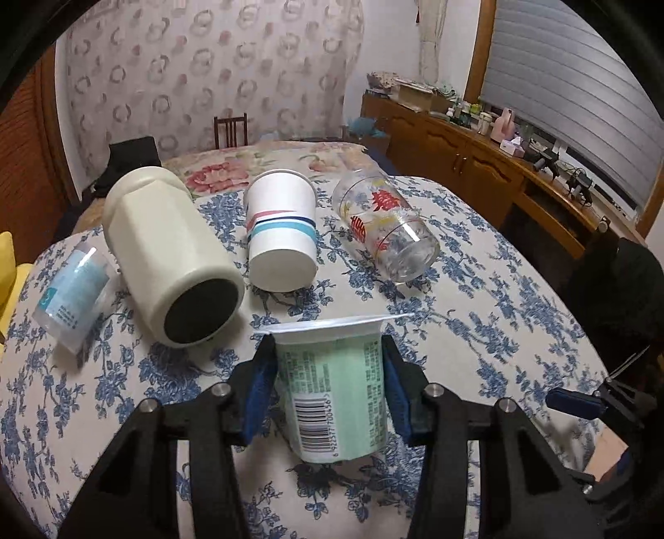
To crop this photo so the cream jar stays in but the striped paper cup at [282, 236] is cut off, which side should I trim from, left or right?
a: right
b: left
a: right

Nudge the striped paper cup at [282, 236] a little leftward in the picture: are the cream jar and the striped paper cup at [282, 236] then further apart or closer together?
a: closer together
b: further apart
a: closer together

Making a collage where they overlap and the real depth order is kept, which of the striped paper cup at [282, 236] or the pale green yogurt cup at [336, 390] goes in front?
a: the pale green yogurt cup
b: the striped paper cup
a: the pale green yogurt cup

Where should a robot be, left or right of the wooden sideboard at [477, 161], to pull it away from the side edge of the picture it's nearest?
a: right
b: left
b: left

